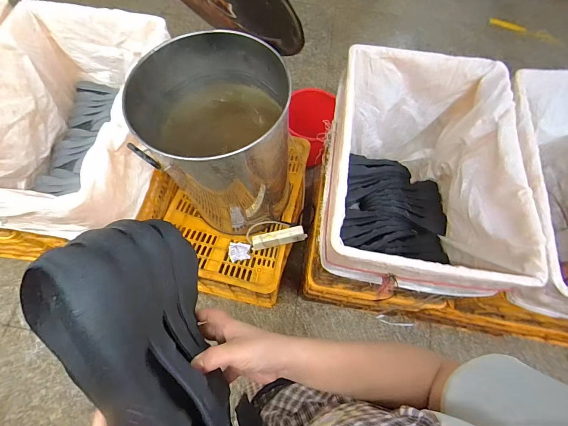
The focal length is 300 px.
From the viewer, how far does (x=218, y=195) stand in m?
0.909

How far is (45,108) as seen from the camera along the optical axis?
99.8 cm

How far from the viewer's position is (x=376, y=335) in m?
1.333

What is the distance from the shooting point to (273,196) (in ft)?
3.322

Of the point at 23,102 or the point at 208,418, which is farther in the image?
the point at 23,102

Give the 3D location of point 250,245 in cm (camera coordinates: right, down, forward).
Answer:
(-11.9, 11.4, 105.7)

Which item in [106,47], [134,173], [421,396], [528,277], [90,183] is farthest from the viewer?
[106,47]

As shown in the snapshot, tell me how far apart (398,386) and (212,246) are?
82.5 centimetres

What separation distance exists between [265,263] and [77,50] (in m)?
0.998

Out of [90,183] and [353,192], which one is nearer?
[90,183]

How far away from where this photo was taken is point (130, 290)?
10.24 inches

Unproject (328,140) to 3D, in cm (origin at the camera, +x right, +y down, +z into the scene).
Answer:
(13.3, -21.7, 89.3)

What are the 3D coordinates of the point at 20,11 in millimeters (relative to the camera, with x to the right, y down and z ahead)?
(-813, -619, 914)

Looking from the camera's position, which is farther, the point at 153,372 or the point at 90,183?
the point at 90,183

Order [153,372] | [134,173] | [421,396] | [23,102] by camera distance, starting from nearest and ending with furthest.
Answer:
[153,372] → [421,396] → [134,173] → [23,102]

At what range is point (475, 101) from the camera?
0.900 metres

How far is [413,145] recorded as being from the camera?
1.214m

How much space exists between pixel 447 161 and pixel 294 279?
2.648 feet

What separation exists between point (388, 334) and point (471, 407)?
3.847 ft

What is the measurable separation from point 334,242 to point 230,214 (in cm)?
45.8

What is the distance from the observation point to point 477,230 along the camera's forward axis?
0.802 metres

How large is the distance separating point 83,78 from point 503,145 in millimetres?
1445

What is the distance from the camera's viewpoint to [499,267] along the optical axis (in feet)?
2.401
